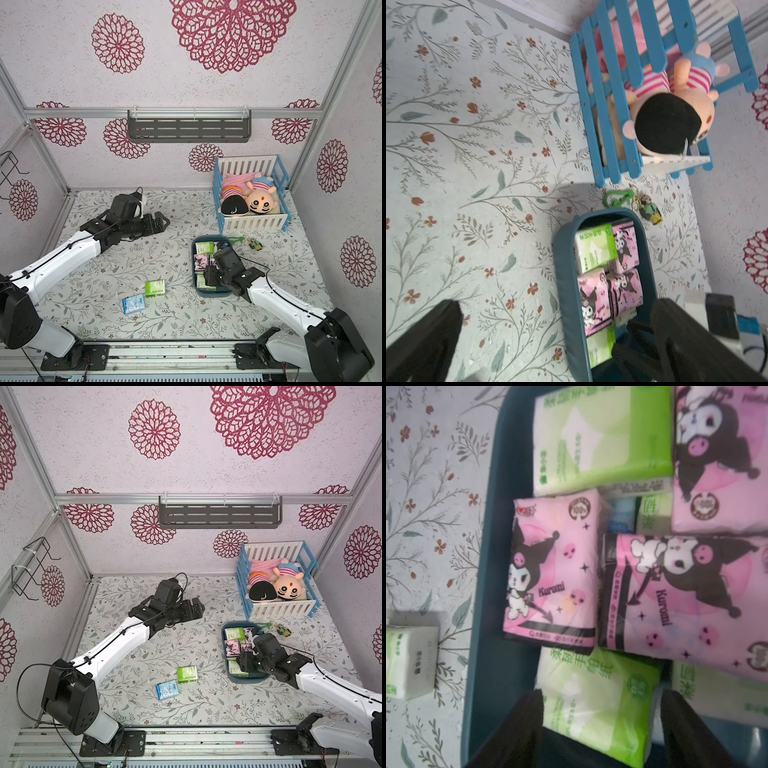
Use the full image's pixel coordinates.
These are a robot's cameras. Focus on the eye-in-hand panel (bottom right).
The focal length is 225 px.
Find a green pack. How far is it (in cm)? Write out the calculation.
Location: (595, 715)
Opposite edges: (536, 685), (650, 718)
Size in pixels = sqrt((650 - 536)**2 + (718 - 685)**2) = 119 px
Physical size ~ 6.9 cm
Distance from the camera = focal length * physical size / size in pixels = 225 * 6.9 / 119 = 13.0 cm
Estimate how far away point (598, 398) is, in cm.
10.8
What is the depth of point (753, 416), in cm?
8.7
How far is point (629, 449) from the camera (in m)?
0.10
